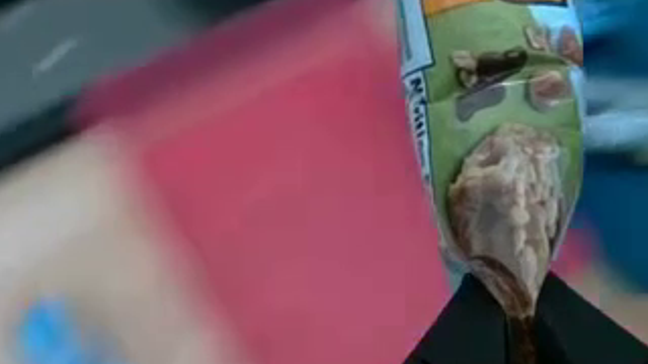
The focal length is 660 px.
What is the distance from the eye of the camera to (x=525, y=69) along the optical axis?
10.3 centimetres

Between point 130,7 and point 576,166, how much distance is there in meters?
1.736

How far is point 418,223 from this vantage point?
16.51 inches

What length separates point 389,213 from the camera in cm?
42.4

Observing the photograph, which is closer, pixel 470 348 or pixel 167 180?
pixel 470 348

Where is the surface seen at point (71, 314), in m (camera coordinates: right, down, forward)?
(-0.140, 0.075, 0.402)

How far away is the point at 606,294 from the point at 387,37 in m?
0.223

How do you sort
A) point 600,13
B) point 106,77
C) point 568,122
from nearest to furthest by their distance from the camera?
point 568,122 < point 106,77 < point 600,13

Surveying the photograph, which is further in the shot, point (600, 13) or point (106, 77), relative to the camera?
point (600, 13)

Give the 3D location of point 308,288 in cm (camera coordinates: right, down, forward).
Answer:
(-0.7, 6.4, 40.2)

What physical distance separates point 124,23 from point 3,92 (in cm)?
30.6

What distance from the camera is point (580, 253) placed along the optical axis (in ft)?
1.322

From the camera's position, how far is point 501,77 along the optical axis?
0.103 m

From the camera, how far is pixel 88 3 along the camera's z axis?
1.718m

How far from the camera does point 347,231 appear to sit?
0.419 meters

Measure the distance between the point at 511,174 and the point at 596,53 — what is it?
0.443 m

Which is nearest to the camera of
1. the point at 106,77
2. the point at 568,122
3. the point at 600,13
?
the point at 568,122

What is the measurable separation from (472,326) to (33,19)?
1.805 metres

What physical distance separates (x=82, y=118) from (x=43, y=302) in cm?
13.5

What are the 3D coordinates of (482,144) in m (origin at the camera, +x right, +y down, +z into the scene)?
(0.025, -0.006, 0.100)

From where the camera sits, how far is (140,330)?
0.395 meters

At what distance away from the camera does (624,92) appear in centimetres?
43.6
